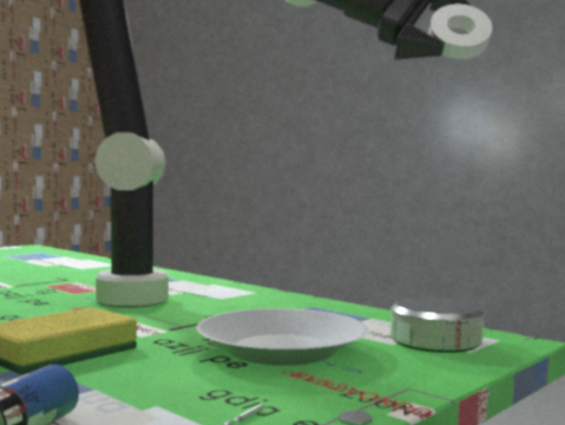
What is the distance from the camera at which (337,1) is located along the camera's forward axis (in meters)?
0.779

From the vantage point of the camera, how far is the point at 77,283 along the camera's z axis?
89.1 cm

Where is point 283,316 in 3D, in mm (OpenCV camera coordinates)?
(1, 102, 630)

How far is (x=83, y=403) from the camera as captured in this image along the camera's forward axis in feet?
1.416

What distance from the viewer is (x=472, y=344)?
0.570 metres

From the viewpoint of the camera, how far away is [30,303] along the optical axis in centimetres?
75.2

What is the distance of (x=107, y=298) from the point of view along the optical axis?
0.737 meters

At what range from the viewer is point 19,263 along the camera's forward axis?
1.073 m

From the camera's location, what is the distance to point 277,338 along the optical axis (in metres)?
0.595

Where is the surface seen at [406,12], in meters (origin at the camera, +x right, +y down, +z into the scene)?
(0.140, -0.226, 0.739)
